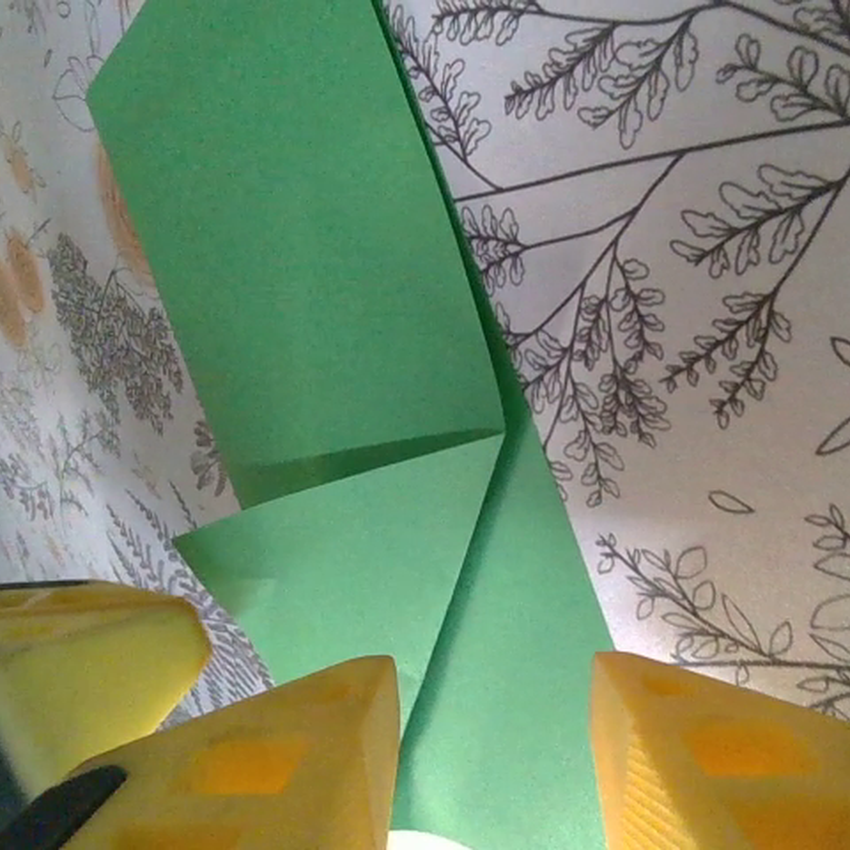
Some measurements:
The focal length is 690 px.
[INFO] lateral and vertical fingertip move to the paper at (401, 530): 17 millimeters left / 0 millimeters up.
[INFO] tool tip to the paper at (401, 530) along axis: 38 millimeters.
